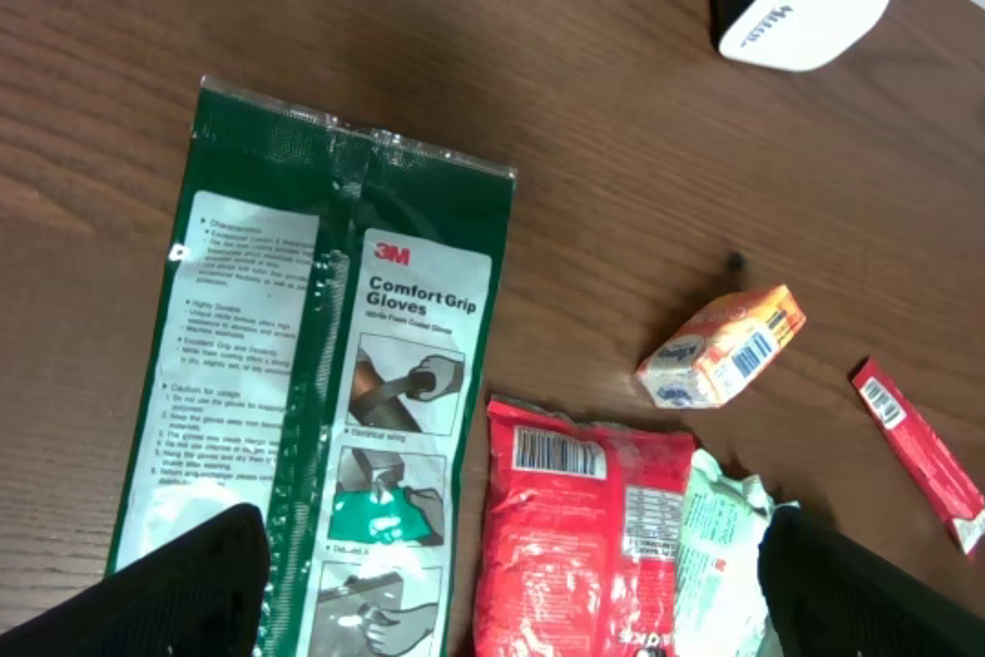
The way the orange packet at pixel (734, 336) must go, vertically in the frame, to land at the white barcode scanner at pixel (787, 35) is up.
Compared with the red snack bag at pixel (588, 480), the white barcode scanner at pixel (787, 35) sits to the right in the photo.
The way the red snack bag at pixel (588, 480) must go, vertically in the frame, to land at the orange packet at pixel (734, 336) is up.
